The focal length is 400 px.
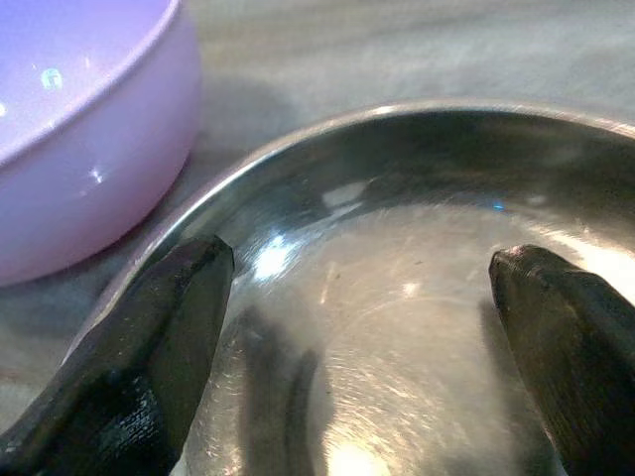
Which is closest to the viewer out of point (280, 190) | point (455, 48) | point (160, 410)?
point (160, 410)

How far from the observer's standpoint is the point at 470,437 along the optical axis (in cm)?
9.2

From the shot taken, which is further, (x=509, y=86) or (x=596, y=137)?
(x=509, y=86)

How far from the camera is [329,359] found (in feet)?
0.360

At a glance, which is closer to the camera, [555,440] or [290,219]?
[555,440]

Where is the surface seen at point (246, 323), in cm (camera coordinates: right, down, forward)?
(-2.0, 2.7, 11.9)

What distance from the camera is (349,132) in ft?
0.383

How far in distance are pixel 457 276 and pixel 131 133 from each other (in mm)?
98

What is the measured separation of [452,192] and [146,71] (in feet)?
0.305

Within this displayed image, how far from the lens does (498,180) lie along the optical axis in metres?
0.120

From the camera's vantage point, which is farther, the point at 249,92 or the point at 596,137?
the point at 249,92

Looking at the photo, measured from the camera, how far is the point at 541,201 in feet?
0.382

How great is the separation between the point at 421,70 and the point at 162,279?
0.459ft

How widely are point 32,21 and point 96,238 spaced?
0.113m

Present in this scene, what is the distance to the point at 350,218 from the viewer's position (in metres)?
0.129

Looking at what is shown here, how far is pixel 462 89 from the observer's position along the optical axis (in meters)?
0.154

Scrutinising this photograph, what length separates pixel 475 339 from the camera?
0.104 m

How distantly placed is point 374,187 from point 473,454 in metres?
0.076

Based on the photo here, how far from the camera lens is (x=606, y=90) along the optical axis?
138mm

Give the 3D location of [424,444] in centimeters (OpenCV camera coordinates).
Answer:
(2.5, 5.0, 9.4)

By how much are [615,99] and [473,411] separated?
0.115 m

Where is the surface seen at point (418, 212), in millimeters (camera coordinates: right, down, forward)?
(32, -6, 126)

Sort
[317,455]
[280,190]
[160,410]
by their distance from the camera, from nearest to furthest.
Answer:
[160,410]
[317,455]
[280,190]
